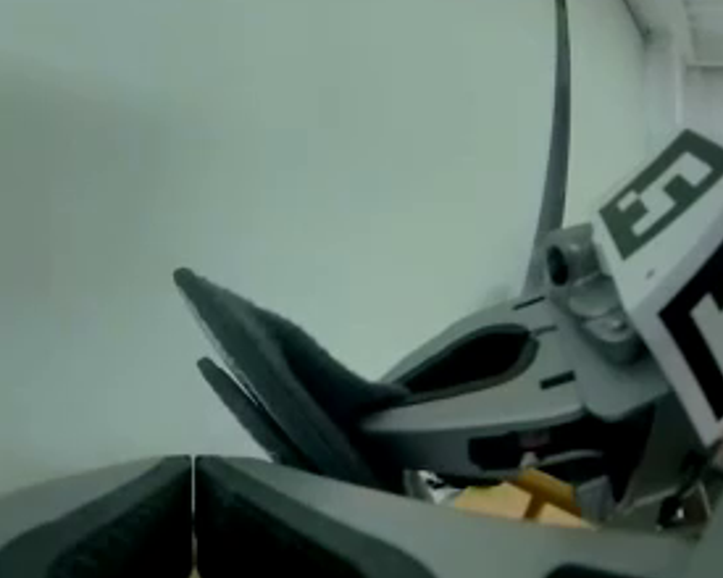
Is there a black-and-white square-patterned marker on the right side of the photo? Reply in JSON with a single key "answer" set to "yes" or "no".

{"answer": "yes"}

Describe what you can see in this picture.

Your closed, dark-tipped gripper is at the bottom edge, with another grey gripper with dark fingers and marker patterns behind it, a curved grey strip rising above, some yellowish objects below, and a plain pale wall in the background.

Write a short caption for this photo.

Two grippers before a pale wall

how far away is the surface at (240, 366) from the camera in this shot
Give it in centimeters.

14.3

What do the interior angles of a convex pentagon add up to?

The interior angles of a convex pentagon add up to 540 degrees.

